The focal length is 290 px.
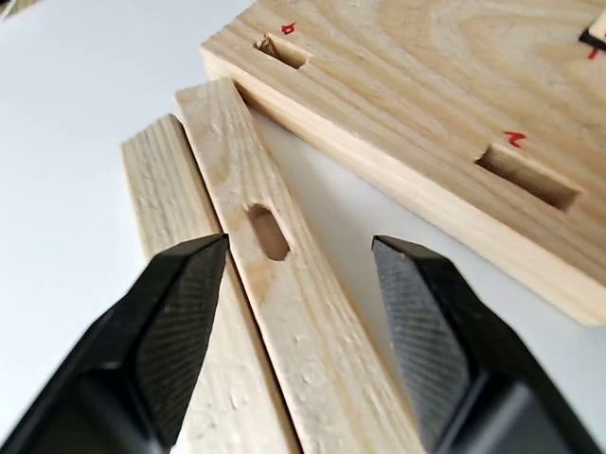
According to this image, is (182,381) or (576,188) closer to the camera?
(182,381)

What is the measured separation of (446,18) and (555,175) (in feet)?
0.338

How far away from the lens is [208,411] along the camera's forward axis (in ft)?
0.369

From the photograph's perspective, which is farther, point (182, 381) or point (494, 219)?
point (494, 219)

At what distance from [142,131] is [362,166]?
13.5cm

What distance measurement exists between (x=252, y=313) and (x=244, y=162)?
0.077 m

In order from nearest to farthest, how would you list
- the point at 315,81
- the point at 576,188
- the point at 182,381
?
the point at 182,381
the point at 576,188
the point at 315,81

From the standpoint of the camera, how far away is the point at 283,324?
0.116 metres

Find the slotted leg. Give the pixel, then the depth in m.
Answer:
(284, 313), 0.117 m

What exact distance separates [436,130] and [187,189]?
12.6 centimetres

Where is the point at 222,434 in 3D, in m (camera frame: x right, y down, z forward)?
(-0.030, 0.076, 0.109)

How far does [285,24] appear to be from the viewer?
0.172 meters

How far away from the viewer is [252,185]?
0.470 ft

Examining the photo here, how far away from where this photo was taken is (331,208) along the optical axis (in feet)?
0.504

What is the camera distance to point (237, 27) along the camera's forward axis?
0.580 feet

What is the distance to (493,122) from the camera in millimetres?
126

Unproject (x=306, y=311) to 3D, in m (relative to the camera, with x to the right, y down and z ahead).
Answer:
(0.002, 0.031, 0.116)

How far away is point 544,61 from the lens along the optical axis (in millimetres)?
133
